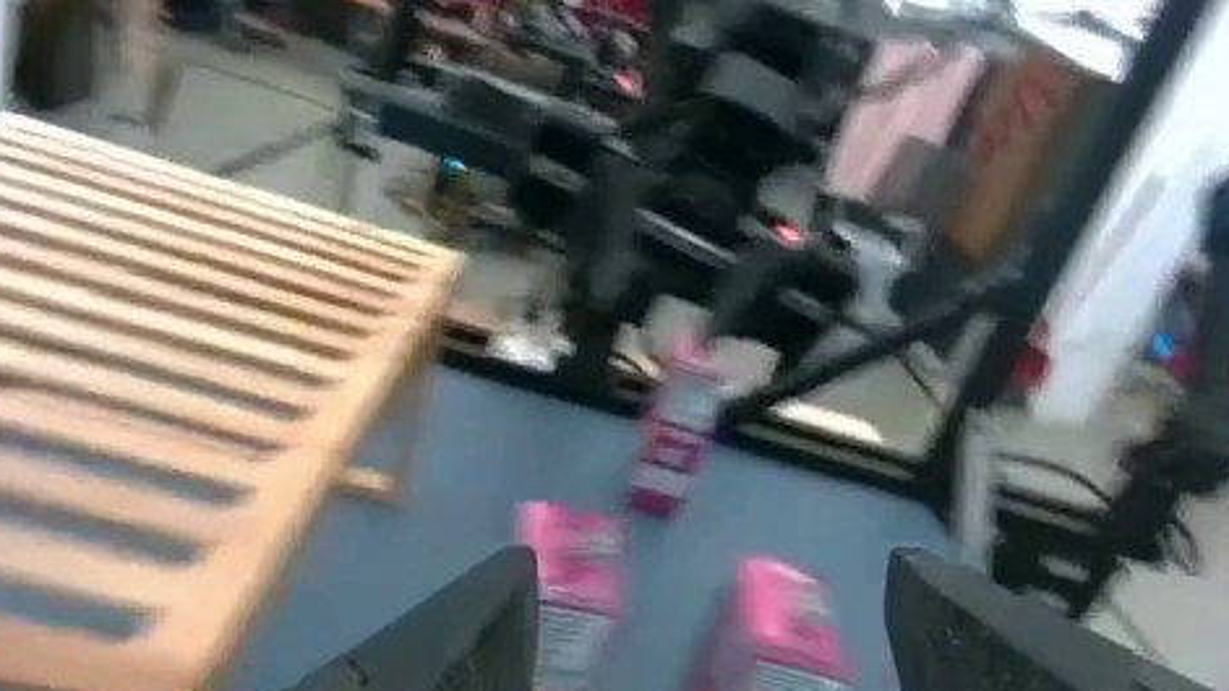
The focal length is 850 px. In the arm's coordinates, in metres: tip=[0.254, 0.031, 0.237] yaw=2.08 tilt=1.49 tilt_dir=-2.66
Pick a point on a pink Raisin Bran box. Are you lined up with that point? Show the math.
Pink Raisin Bran box: at (570, 535)
Where the gripper would land if lowered vertically: below the picture
Offset right in the picture ≈ -0.002 m
Offset up in the picture ≈ 0.210 m
Picture right, in the arm's axes = (cos(yaw), sin(yaw)) = (cos(2.08), sin(2.08)) = (-0.487, 0.873)
Picture up, in the arm's axes = (-sin(yaw), cos(yaw)) = (-0.873, -0.487)
Move = offset right × picture right + offset up × picture up = -0.002 × (-0.487, 0.873) + 0.210 × (-0.873, -0.487) = (-0.182, -0.104) m
New position = tip + move = (0.254, 0.031) + (-0.182, -0.104) = (0.072, -0.073) m
Distance to move = √((-0.182)² + (-0.104)²) = 0.210 m
Lined up (within 0.02 m)? 0.210 ≥ 0.02, so no
